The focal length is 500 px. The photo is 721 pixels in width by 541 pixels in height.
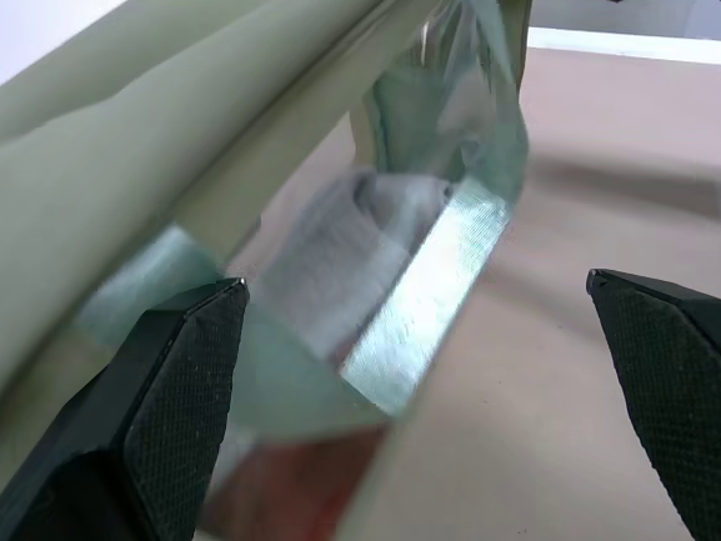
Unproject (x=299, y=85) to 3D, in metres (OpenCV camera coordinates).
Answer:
(-0.013, -0.041, 0.109)

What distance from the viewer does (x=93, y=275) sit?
0.281ft

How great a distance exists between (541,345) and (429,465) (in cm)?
8.5

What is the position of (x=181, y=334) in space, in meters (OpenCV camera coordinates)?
(-0.026, 0.009, 0.073)

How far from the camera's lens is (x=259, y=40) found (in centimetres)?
9.7

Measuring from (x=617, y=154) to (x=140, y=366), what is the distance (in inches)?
15.99

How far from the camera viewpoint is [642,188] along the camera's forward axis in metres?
0.341

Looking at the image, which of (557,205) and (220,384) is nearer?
(220,384)

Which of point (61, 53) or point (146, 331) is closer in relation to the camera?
point (146, 331)

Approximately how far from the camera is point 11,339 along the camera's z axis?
0.260 feet

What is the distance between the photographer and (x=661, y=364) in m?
0.076

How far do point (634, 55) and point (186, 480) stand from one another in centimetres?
68.1

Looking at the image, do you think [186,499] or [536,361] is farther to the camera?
[536,361]

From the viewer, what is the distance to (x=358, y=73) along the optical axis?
11.8cm

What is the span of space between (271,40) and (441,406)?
0.569 feet

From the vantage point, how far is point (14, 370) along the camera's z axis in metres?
0.080

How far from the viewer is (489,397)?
0.734 ft

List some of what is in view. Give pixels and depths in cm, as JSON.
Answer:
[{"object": "pouch", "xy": [226, 201], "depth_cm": 10.0}]
